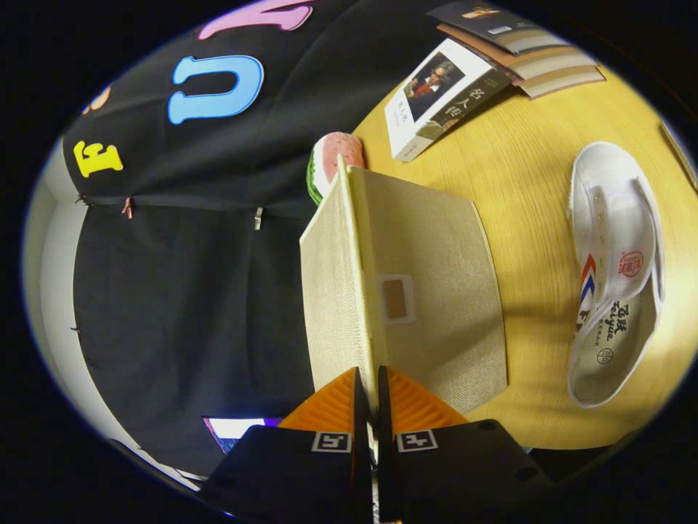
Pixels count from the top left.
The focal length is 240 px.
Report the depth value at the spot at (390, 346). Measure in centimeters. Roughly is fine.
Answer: Looks like 15 centimeters.
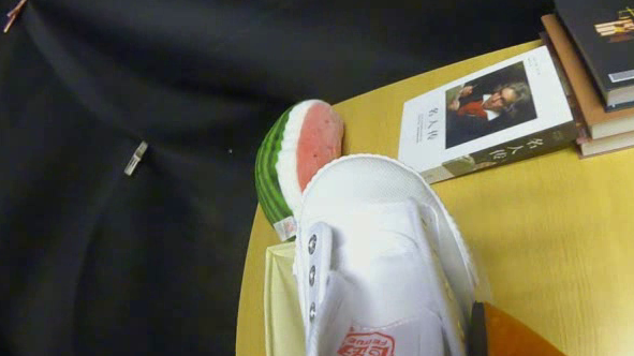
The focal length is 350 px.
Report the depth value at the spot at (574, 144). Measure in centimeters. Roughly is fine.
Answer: Looks like 37 centimeters.
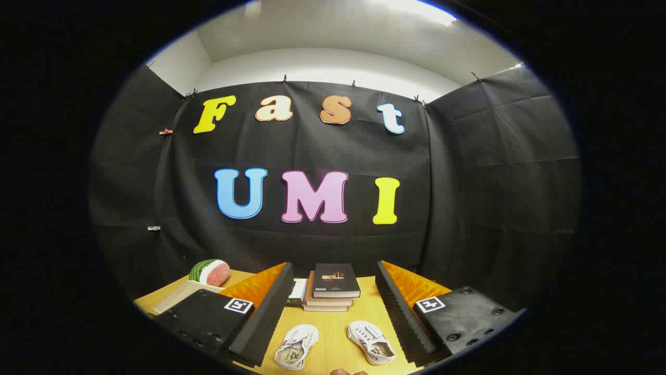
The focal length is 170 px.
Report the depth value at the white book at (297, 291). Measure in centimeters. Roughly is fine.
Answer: Looks like 52 centimeters.
